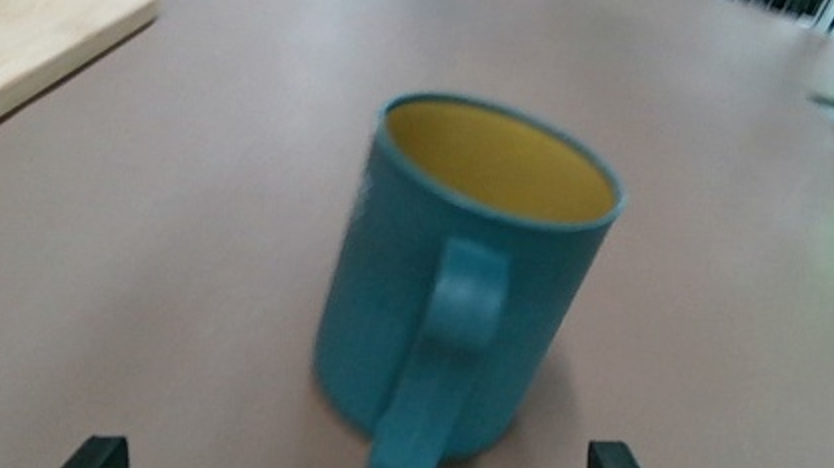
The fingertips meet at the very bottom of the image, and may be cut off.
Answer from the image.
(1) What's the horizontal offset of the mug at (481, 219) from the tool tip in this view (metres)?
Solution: right: 0.029
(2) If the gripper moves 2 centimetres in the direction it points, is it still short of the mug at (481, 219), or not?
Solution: yes
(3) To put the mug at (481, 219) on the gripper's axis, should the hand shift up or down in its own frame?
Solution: up
